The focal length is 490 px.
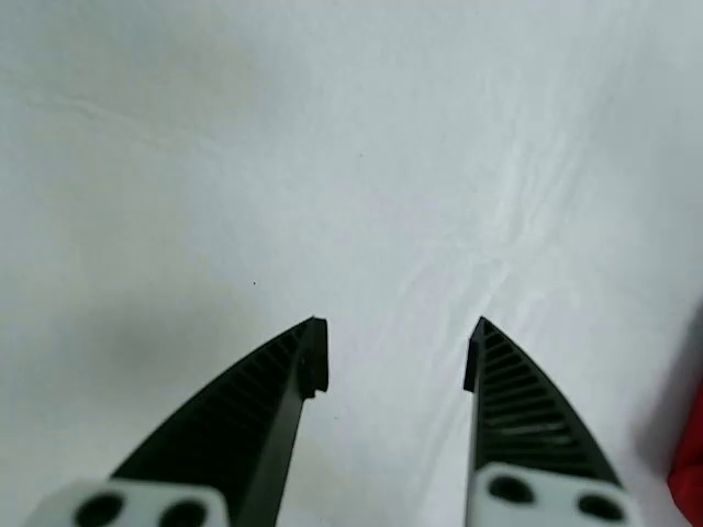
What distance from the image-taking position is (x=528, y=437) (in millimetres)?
91

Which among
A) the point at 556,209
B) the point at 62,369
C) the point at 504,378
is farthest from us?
the point at 62,369

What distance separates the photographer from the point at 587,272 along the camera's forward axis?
22.8 centimetres

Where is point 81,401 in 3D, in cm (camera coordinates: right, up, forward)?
(-14.1, -7.1, 26.1)

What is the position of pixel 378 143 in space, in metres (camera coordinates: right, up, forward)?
(0.012, 0.056, 0.227)

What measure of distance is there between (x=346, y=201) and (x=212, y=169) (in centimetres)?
6.5

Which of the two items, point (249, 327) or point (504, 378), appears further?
point (249, 327)

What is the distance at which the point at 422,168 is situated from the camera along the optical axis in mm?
227

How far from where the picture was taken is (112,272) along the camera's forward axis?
0.248 metres

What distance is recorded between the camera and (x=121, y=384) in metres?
0.258

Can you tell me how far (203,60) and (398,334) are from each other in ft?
0.513

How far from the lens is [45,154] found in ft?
0.791

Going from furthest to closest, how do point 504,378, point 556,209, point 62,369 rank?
1. point 62,369
2. point 556,209
3. point 504,378

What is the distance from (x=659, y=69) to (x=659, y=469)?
0.186 metres

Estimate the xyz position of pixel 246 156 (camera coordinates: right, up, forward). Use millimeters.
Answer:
(-49, 51, 233)

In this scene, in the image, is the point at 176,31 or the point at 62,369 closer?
the point at 176,31

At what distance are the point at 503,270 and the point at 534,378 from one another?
131 mm

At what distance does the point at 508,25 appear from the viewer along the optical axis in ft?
0.701

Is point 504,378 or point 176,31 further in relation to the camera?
point 176,31

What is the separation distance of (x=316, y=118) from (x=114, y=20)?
4.06 inches

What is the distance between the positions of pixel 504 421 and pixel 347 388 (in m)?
0.158

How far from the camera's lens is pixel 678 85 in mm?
212

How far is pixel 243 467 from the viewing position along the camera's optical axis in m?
0.083
